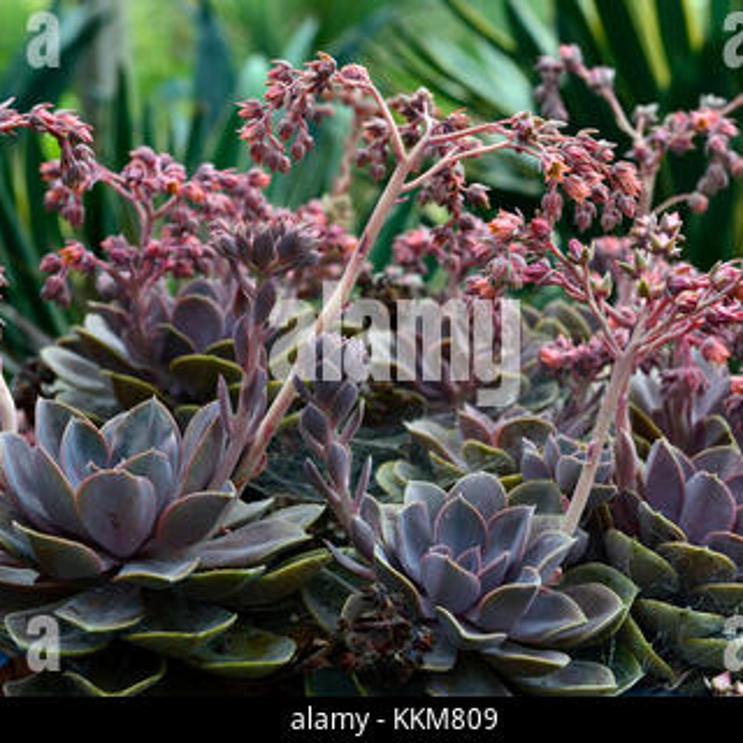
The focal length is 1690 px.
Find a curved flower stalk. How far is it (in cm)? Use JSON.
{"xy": [414, 166], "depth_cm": 62.6}
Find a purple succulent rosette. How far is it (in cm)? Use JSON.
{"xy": [121, 553], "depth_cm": 59.8}
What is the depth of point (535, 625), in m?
0.59
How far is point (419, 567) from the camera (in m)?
0.59
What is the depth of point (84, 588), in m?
0.60
